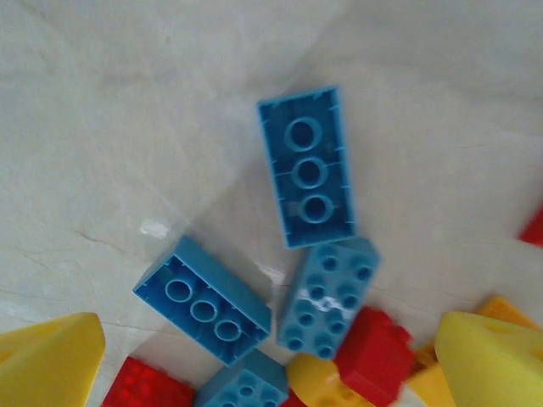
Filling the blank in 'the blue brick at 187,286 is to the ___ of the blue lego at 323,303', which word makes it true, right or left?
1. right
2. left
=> 2
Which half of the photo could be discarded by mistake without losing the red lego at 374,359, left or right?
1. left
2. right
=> 1
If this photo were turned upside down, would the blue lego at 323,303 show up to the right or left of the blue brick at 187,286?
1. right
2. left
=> 2
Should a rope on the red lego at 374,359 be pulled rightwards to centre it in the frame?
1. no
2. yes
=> 1
